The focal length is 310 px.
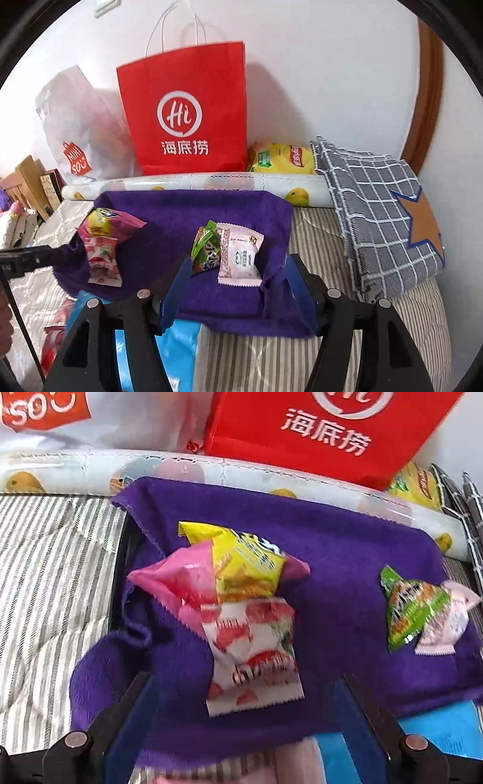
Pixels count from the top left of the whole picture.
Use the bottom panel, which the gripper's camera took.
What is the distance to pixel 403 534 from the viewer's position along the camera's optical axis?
32.6 centimetres

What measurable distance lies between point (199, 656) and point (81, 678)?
0.282ft

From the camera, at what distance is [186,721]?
0.179 meters

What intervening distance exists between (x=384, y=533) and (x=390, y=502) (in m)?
0.038

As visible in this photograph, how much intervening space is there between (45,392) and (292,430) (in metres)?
0.241

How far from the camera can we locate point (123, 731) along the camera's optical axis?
3.04 inches

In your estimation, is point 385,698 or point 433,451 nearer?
point 385,698

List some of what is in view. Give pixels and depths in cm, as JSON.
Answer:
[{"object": "pale pink packet", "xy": [448, 624], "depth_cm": 24.6}, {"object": "green packet", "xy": [413, 609], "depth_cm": 24.3}, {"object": "red-and-white strawberry packet", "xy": [250, 654], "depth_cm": 18.2}, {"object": "purple towel", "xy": [341, 568], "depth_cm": 29.4}, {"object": "yellow packet", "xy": [245, 563], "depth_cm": 18.5}]

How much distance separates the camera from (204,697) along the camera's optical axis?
19.2 cm

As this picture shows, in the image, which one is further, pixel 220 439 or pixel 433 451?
pixel 433 451

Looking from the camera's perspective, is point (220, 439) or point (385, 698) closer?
point (385, 698)

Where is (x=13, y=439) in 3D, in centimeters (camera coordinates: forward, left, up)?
(21.2, 21.7, 14.4)

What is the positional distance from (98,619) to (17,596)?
0.073 m

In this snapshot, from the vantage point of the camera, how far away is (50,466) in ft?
0.734

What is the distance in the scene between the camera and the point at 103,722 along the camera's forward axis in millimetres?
79

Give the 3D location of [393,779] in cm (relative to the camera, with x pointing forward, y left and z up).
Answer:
(6.0, -3.8, -4.8)

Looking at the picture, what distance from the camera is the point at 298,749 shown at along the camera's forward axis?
15.8 centimetres

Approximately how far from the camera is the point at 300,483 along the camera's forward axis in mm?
287
